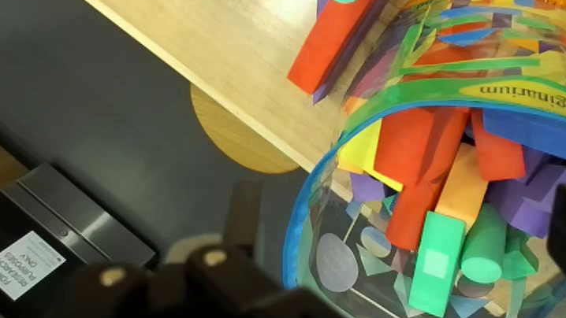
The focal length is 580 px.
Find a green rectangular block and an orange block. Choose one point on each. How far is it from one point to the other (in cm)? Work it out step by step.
Green rectangular block: at (441, 244), depth ≈ 55.9 cm
Orange block: at (339, 20), depth ≈ 59.9 cm
Difference across the image ≈ 24.6 cm
Depth difference = 59.9 − 55.9 = 4.0 cm
Straight-line distance = √(difference across the image² + depth difference²) = √(24.6² + 4.0²) = 24.9 cm
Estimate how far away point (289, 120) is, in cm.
79.7
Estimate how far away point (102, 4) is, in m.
0.852
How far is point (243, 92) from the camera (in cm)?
81.2
